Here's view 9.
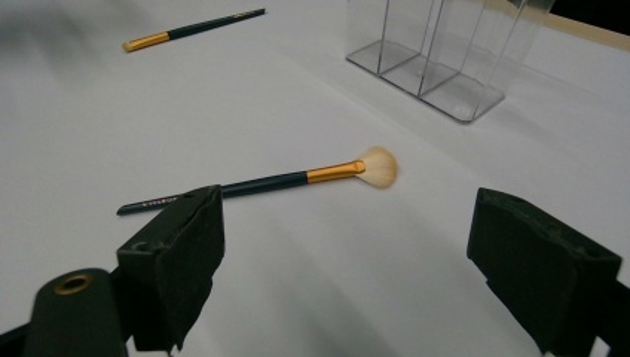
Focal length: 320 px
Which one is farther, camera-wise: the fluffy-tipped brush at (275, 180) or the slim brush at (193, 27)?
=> The slim brush is farther.
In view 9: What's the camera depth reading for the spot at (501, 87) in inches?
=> Close to 9.0 inches.
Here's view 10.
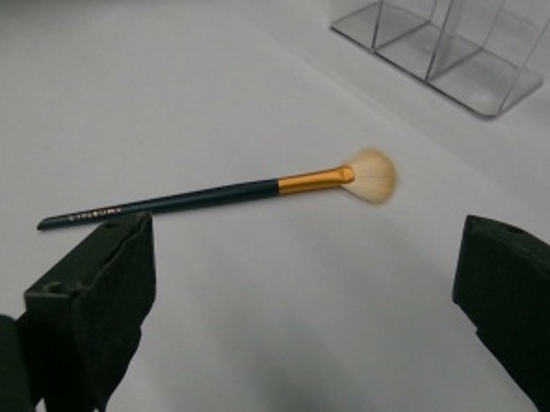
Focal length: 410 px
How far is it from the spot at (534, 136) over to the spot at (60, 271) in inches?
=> It's about 8.9 inches.
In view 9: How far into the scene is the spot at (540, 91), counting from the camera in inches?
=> Looks like 10.0 inches.
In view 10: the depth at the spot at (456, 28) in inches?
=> Depth: 8.1 inches.
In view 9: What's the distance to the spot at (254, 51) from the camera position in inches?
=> Its depth is about 12.1 inches.
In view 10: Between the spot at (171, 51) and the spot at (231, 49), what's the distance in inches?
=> They're about 1.6 inches apart.
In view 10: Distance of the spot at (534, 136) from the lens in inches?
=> The camera is 8.3 inches from the spot at (534, 136).
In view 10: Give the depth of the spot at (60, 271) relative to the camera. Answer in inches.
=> About 2.6 inches.
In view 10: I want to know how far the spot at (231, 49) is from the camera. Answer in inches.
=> The depth is 10.4 inches.
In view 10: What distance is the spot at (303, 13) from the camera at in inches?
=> Depth: 11.4 inches.
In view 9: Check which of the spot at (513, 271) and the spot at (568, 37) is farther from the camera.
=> That would be the spot at (568, 37).
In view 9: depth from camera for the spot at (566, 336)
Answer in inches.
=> Approximately 2.6 inches.
